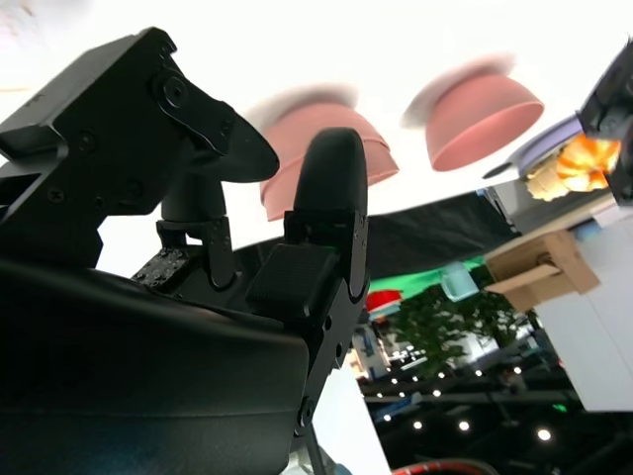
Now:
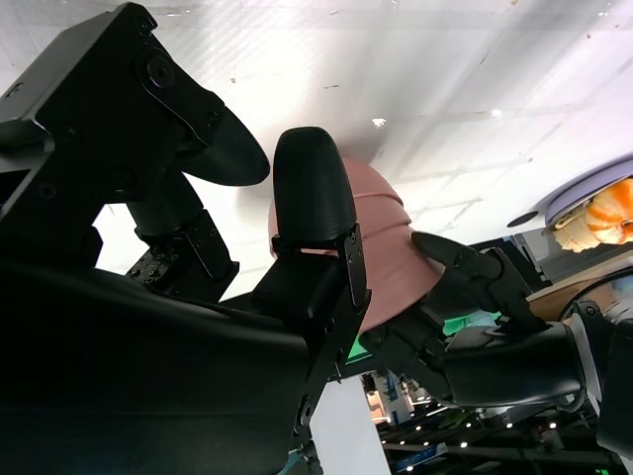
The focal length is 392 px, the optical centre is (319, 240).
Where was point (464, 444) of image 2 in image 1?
[437, 393]
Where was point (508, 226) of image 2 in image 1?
[484, 177]
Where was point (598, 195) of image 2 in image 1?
[568, 144]
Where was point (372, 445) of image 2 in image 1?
[353, 397]
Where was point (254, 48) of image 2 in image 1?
out of view
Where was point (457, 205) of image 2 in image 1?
hidden
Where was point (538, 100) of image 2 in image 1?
[518, 45]
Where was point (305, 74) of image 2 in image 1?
[293, 14]
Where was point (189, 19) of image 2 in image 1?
out of view
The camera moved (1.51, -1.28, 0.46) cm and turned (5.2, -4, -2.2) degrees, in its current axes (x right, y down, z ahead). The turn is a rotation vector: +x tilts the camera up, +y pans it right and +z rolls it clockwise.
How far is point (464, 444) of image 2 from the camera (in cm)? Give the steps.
Match in image 1: (437, 393)
Lens distortion: small
Corrected for the turn = (437, 393) rotated by (-5.2, 4, 2.2) degrees = (466, 445)
Parallax in x = 466 - 464 = 2 px, too small to triangulate
Depth by eye ≈ 549.3 cm
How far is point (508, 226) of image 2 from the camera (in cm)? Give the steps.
Match in image 1: (484, 177)
Lens distortion: small
Corrected for the turn = (484, 177) rotated by (-5.2, 4, 2.2) degrees = (517, 219)
Parallax in x = 517 - 508 = 9 px, too small to triangulate
Depth by eye ≈ 77.2 cm
